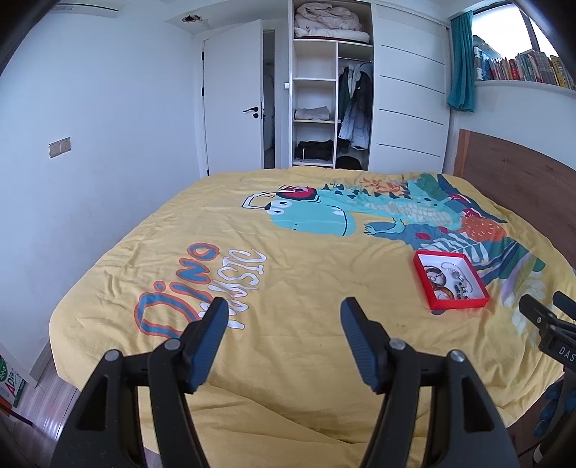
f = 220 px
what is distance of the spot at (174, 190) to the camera 6.6 ft
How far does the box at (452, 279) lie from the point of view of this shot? 1.7 ft
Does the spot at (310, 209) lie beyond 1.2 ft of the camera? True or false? true
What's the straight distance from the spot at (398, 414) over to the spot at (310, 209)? 2.8 ft
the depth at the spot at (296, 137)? 6.2 ft
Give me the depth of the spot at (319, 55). 5.1 ft
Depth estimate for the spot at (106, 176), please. 3.7 ft
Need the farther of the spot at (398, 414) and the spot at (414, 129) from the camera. the spot at (414, 129)
